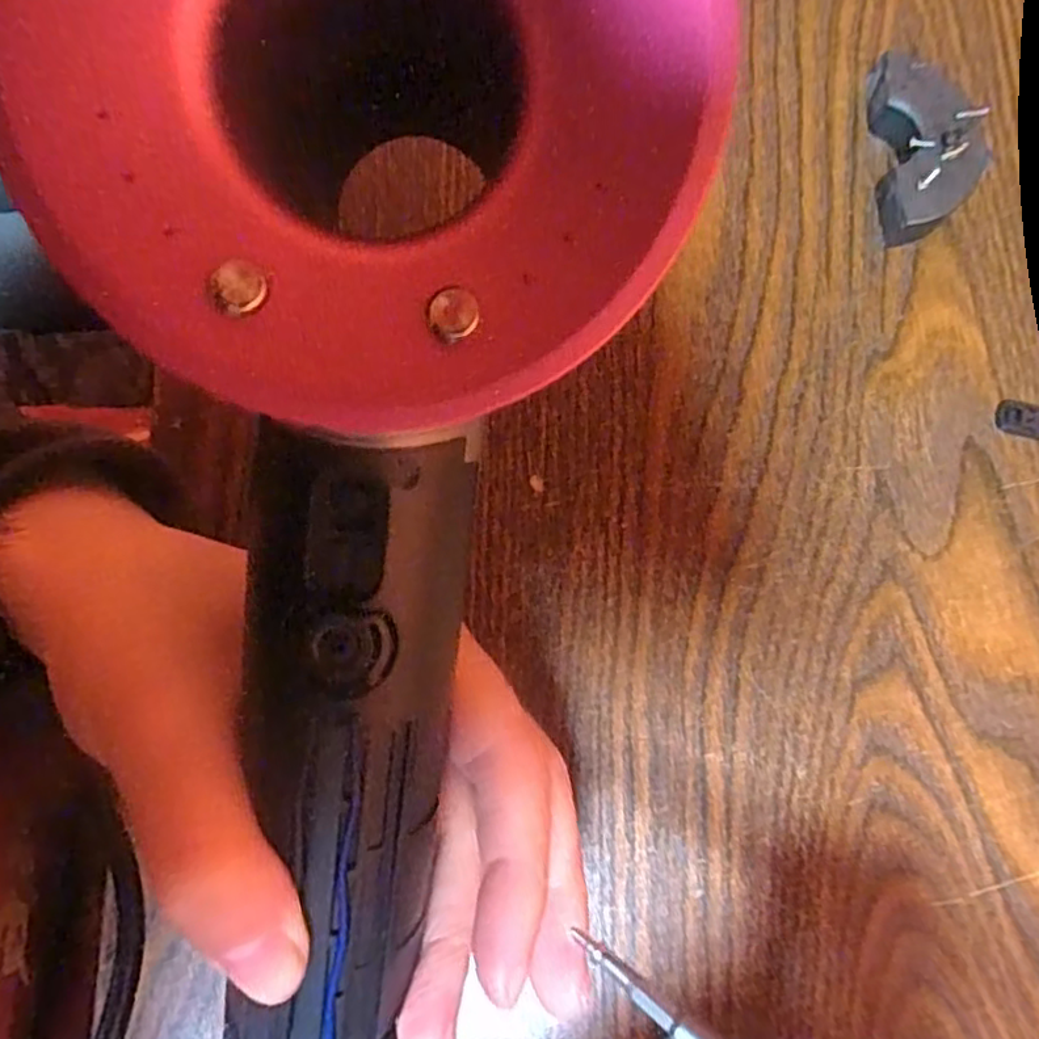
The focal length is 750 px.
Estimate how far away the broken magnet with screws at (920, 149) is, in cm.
23.6
